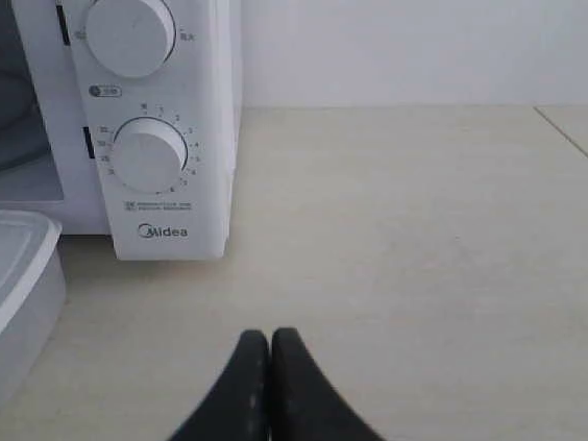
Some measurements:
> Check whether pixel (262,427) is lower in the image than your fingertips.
yes
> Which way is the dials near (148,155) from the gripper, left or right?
left
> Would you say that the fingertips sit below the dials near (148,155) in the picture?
yes
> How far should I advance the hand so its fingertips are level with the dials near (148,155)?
roughly 21 cm
